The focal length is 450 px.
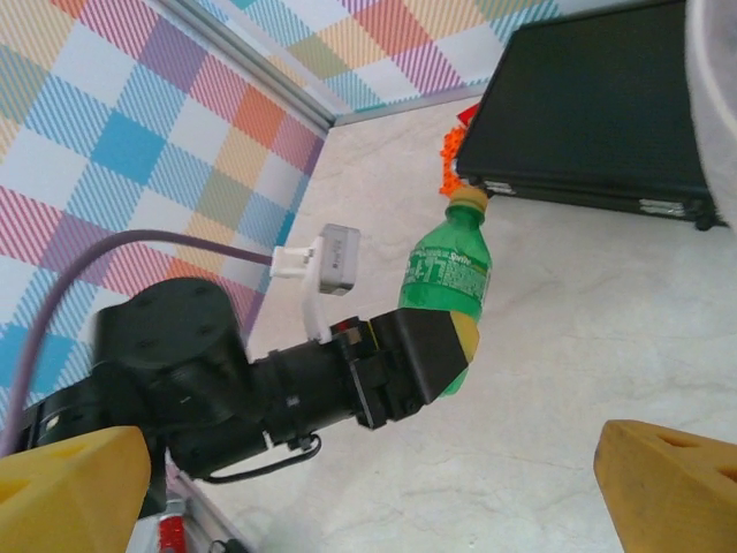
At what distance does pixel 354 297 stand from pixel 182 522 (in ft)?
1.539

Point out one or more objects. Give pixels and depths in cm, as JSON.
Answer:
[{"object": "green bottle", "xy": [449, 277], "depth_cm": 31.0}]

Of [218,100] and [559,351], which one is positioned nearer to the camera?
[559,351]

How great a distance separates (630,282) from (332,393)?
1.026 feet

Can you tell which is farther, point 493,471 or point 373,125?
point 373,125

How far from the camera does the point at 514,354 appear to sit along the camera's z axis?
472mm

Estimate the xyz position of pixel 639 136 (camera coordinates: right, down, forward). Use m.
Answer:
(0.244, -0.125, 0.396)

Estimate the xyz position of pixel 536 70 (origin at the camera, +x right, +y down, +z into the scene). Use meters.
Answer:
(0.194, -0.232, 0.504)

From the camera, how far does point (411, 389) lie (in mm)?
272

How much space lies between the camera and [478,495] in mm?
444

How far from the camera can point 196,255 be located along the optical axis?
0.800 m

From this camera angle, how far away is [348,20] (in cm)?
65.5

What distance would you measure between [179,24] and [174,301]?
0.707m

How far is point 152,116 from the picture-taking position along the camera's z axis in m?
0.728

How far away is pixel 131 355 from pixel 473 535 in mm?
381

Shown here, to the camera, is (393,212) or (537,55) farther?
(393,212)

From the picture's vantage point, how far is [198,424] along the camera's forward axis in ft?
0.752

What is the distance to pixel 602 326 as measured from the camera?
0.422 metres
